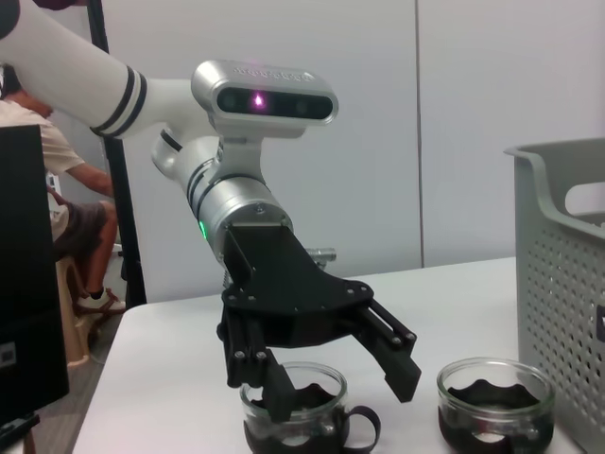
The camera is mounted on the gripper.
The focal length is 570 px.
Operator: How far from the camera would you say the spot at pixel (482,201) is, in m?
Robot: Maybe 0.838 m.
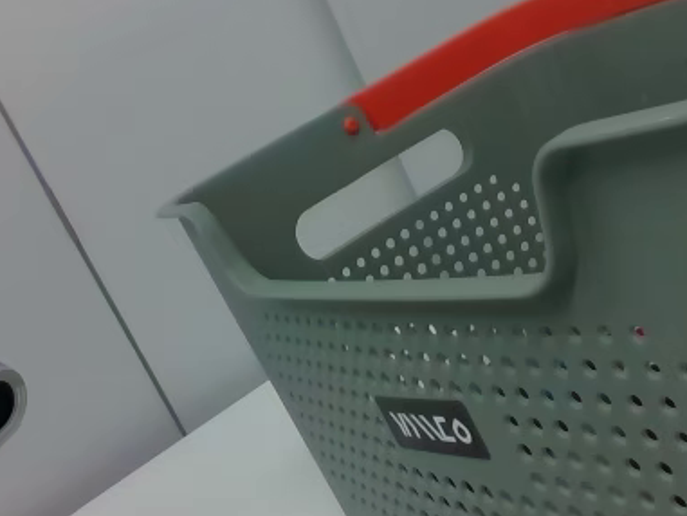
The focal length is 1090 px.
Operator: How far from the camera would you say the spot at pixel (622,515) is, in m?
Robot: Maybe 0.314 m.
